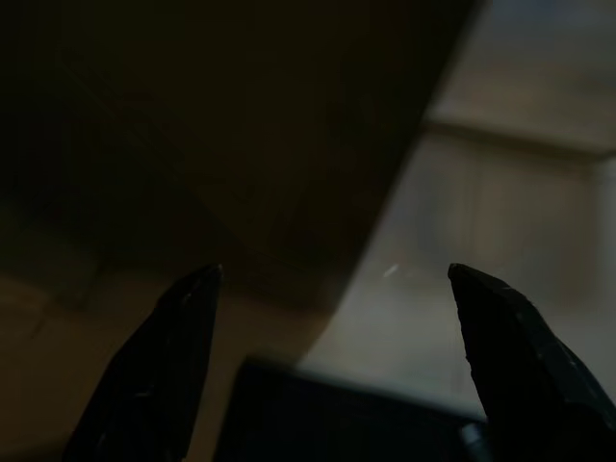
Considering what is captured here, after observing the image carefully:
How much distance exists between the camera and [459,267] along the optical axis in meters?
0.112

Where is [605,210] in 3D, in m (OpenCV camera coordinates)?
(0.645, -0.048, 0.823)

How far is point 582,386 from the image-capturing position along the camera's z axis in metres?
0.064

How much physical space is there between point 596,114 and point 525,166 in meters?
0.179

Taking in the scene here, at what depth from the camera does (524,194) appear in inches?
32.66

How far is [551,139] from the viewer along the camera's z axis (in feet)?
2.864

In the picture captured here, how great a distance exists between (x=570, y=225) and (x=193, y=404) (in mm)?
937

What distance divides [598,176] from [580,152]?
0.065m

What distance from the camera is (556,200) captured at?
2.716 ft

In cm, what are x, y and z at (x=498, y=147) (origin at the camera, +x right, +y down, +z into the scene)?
(43.8, -19.5, 88.0)

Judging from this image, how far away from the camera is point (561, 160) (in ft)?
2.857

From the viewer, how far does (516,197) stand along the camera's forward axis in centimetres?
82.7

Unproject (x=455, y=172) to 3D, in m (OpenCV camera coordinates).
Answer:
(0.325, -0.131, 0.844)

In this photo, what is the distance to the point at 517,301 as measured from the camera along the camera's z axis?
8.3cm

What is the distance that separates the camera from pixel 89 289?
2.645 feet
